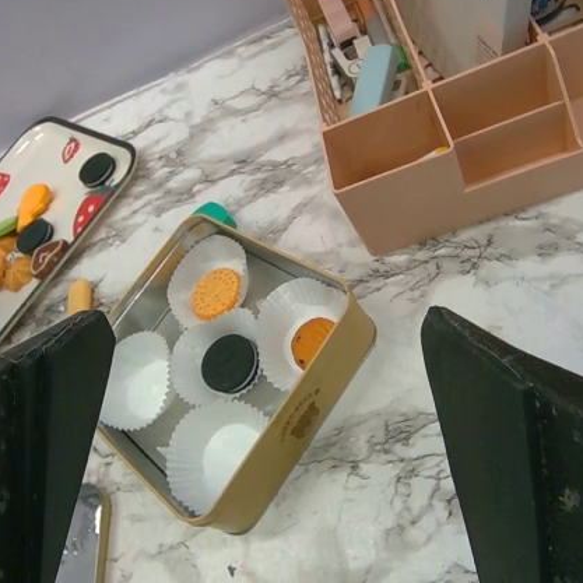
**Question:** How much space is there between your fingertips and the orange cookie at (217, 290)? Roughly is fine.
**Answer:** Estimated at 32 centimetres.

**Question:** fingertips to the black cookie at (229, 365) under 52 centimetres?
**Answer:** Yes

